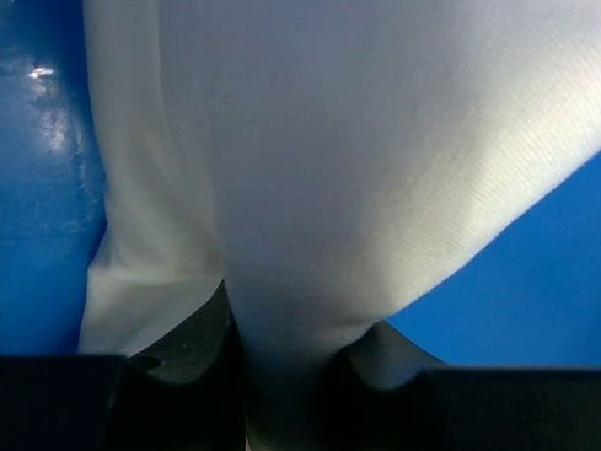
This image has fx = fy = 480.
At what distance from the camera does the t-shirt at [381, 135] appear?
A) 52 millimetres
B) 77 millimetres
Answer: B
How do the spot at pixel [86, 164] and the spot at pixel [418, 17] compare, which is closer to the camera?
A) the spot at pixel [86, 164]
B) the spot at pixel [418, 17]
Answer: B
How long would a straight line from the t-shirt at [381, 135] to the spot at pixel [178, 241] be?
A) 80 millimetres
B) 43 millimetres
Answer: A
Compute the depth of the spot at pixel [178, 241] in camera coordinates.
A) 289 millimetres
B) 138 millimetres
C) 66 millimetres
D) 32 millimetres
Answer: B
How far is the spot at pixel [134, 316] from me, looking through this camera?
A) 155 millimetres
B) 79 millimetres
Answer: A
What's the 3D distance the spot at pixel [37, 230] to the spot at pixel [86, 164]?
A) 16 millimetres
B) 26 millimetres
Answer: B
